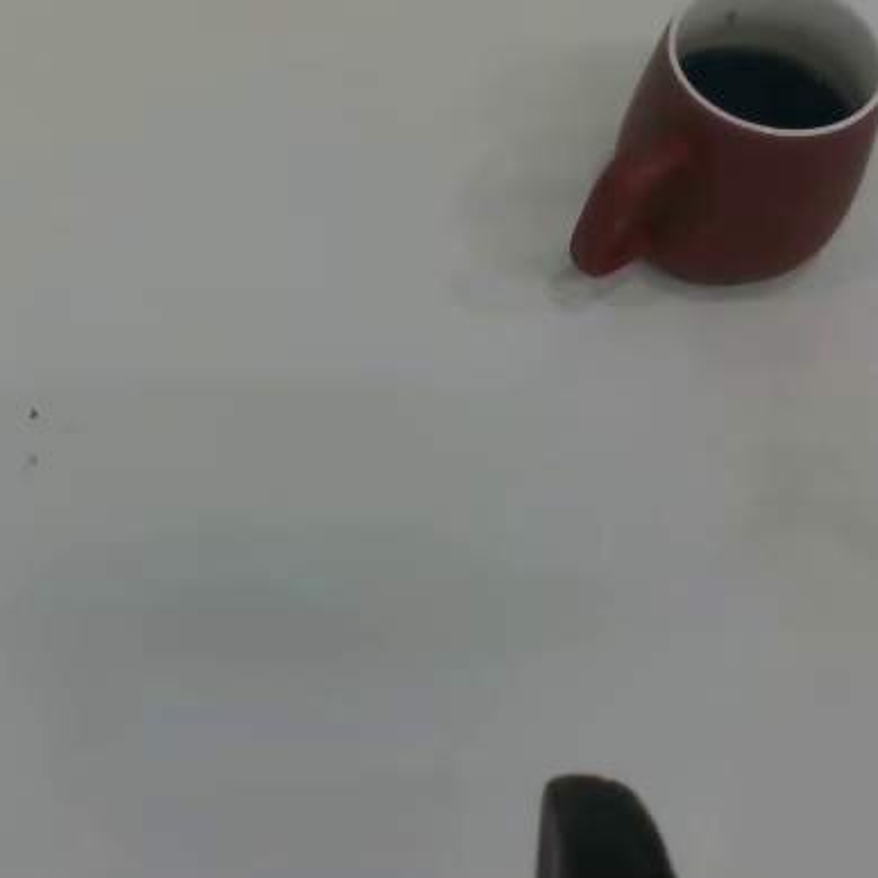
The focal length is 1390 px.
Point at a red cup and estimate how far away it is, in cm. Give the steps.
Position in the image: (754, 146)
Opposite edges: (630, 100), (852, 199)
Size in the image = sqrt((852 - 630)^2 + (199 - 100)^2) = 243 px
Real size: about 8.9 cm
Distance = focal length * real size / size in the image = 1390 * 8.9 / 243 = 50.9 cm
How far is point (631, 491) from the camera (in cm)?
52.3
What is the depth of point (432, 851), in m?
0.470
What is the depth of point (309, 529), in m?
0.522
